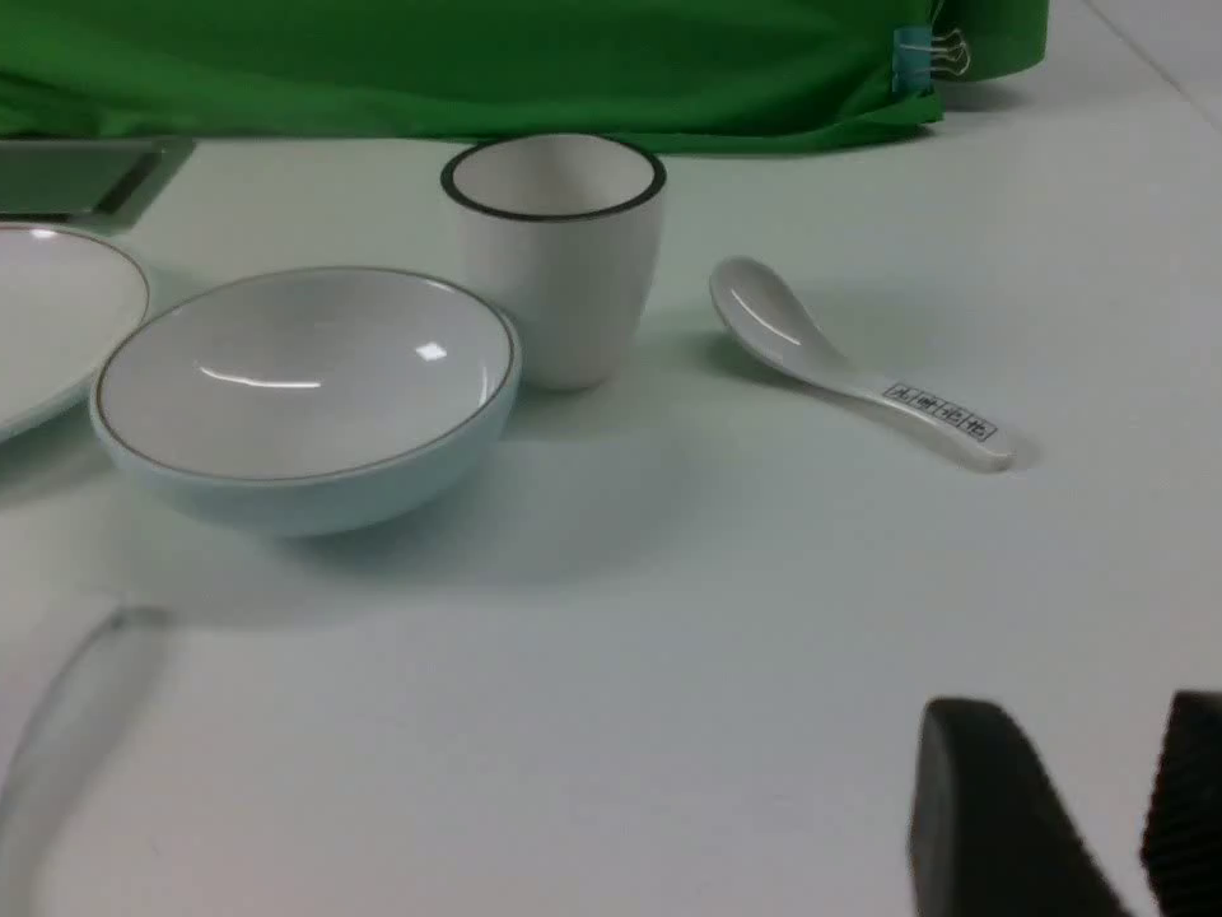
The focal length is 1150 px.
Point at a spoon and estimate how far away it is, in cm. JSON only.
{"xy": [768, 320], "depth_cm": 42.9}
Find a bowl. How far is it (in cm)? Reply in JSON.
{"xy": [303, 403], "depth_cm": 41.6}
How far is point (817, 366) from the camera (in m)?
0.426
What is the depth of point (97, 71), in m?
0.607
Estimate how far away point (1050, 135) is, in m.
0.630
